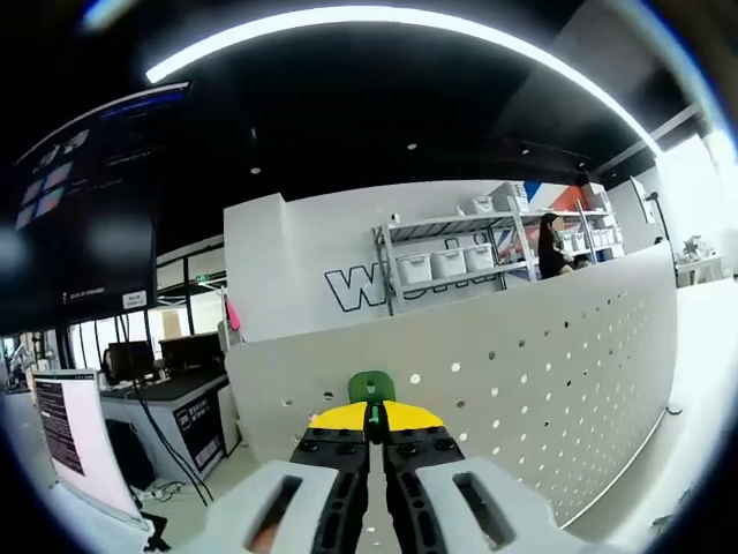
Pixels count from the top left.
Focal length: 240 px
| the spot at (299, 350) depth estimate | 0.13m |
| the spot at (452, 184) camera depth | 2.89m |
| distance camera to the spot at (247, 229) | 2.50m |
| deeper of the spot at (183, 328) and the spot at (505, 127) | the spot at (183, 328) |
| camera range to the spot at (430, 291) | 2.72m |
